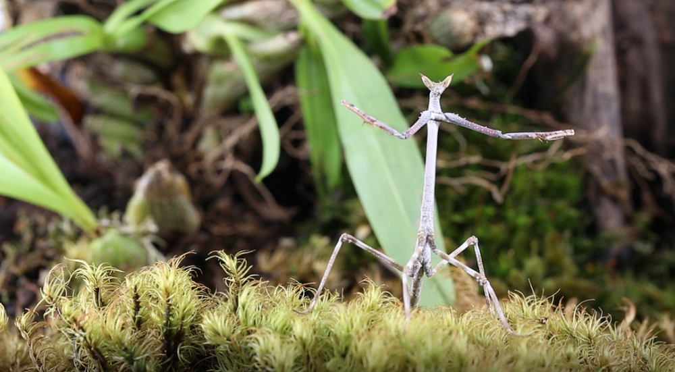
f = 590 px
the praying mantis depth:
15 centimeters
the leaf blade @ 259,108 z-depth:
22 centimeters
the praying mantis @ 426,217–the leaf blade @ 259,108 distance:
10 centimeters
